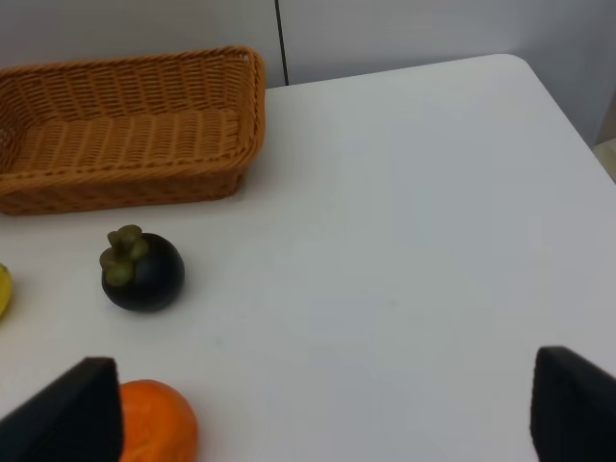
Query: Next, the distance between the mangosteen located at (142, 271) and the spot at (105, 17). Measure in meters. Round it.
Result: 0.36
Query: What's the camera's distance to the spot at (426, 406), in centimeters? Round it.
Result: 40
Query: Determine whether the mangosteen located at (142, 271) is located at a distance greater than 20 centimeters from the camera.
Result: yes
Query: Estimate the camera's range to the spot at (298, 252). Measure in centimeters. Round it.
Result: 51
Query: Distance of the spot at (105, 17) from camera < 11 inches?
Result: no
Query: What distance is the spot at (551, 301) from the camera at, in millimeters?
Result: 452
